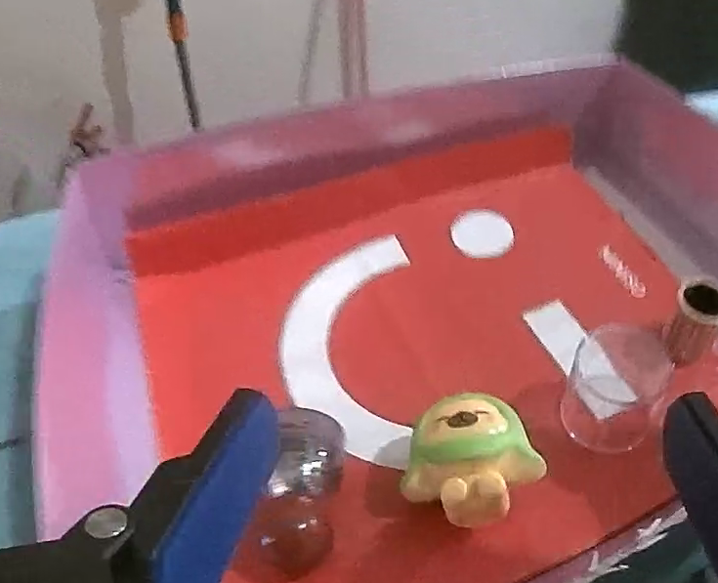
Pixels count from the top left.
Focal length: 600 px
Find the depth of the spot at (474, 351).
26 cm
Depth to the spot at (113, 315), please.
27 cm
Which object lies further away from the lens, the spot at (581, 83) or the spot at (227, 320)?
The spot at (581, 83)
